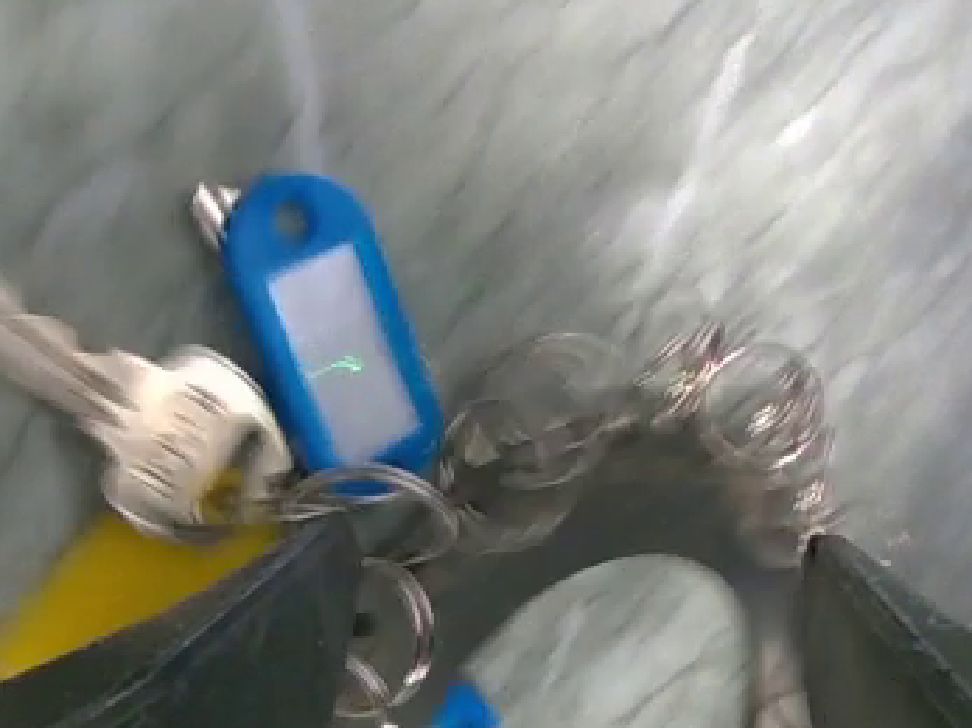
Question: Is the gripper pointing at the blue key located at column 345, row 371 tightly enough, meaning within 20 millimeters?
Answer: No

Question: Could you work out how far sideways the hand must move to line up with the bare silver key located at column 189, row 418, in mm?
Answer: 51 millimeters to the left

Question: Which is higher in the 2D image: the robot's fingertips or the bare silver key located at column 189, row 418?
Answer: The bare silver key located at column 189, row 418

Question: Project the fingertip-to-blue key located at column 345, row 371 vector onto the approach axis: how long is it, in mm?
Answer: 21 millimeters

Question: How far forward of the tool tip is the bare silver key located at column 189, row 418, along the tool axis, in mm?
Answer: 10 millimeters

